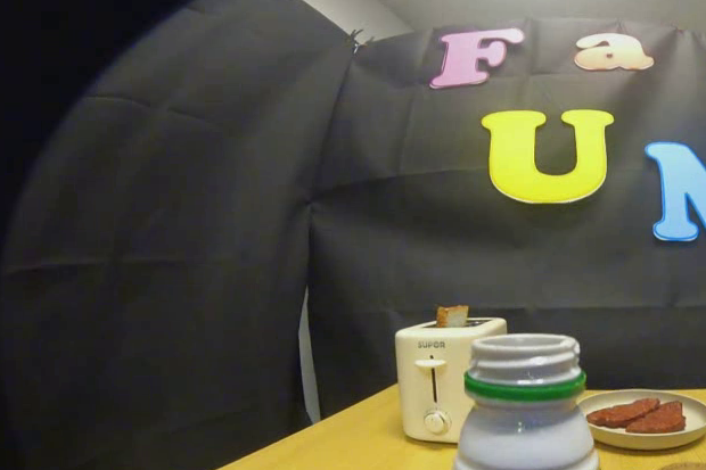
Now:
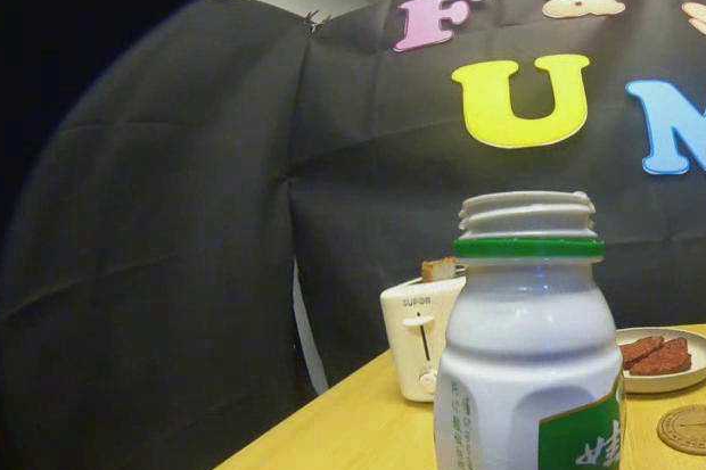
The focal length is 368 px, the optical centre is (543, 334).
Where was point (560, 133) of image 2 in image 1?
[578, 192]
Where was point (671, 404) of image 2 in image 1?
[664, 461]
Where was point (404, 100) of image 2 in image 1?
[434, 140]
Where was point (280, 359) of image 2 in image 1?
[279, 382]
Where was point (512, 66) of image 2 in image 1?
[540, 118]
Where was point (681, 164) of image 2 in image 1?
[690, 231]
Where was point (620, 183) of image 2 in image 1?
[629, 248]
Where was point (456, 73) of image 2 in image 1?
[486, 119]
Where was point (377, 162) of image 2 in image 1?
[401, 201]
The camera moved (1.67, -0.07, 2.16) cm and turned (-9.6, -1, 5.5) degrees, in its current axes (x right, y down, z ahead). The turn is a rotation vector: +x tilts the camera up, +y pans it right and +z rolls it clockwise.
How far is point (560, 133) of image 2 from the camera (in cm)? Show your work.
Match in image 1: (578, 192)
Lens distortion: too large to triangulate
Depth by eye: about 67.7 cm
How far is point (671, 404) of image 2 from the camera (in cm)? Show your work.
Match in image 1: (664, 461)
Lens distortion: too large to triangulate
Depth by eye: about 37.6 cm
